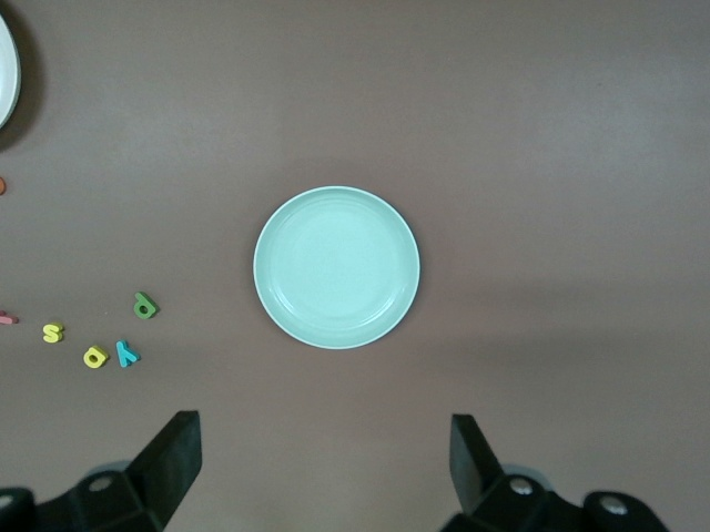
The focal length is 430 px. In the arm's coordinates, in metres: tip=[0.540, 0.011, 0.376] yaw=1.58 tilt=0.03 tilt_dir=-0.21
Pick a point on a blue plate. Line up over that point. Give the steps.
Blue plate: at (336, 255)
Going straight down, the gripper lands at: (348, 272)
Offset right in the picture: about -0.014 m
Offset up in the picture: about 0.022 m
Picture right, in the arm's axes = (cos(yaw), sin(yaw)) = (cos(1.58), sin(1.58)) = (-0.009, 1.000)
Picture up, in the arm's axes = (-sin(yaw), cos(yaw)) = (-1.000, -0.009)
Move = offset right * picture right + offset up * picture up = -0.014 * (-0.009, 1.000) + 0.022 * (-1.000, -0.009) = (-0.022, -0.014) m
Goal = tip + move = (0.540, 0.011) + (-0.022, -0.014) = (0.518, -0.003) m
Length of the move = sqrt((-0.022)^2 + (-0.014)^2) = 0.026 m
Already lined up (within 0.02 m)? 0.026 >= 0.02, so no
